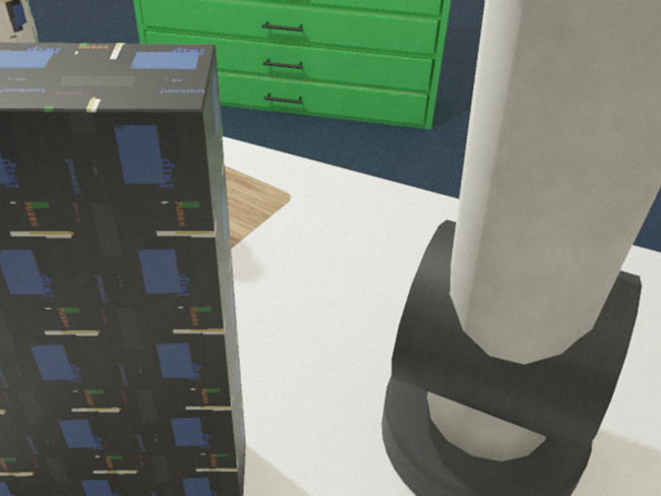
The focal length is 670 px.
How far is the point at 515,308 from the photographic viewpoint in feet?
1.08

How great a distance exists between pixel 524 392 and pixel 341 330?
0.726 ft

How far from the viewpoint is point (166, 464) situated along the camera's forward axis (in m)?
0.39

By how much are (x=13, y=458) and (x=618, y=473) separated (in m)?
0.40

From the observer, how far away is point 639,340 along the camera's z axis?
575 millimetres

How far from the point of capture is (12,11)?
754 mm

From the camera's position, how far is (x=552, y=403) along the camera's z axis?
368mm

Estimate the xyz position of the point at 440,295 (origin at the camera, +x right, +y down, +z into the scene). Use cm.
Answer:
(6.2, 2.7, 38.1)

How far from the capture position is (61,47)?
28.0 centimetres

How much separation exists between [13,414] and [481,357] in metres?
0.26

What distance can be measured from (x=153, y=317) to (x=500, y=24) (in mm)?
195

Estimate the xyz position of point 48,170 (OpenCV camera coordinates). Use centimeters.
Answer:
(-10.9, -3.0, 25.7)

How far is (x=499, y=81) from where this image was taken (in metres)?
0.24

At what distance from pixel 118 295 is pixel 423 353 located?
178 mm

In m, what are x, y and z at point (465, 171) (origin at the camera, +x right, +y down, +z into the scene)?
(0.062, -0.035, 0.309)

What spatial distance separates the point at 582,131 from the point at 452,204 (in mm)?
484

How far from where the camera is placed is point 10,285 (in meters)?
0.29

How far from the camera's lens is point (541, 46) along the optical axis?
0.714 ft
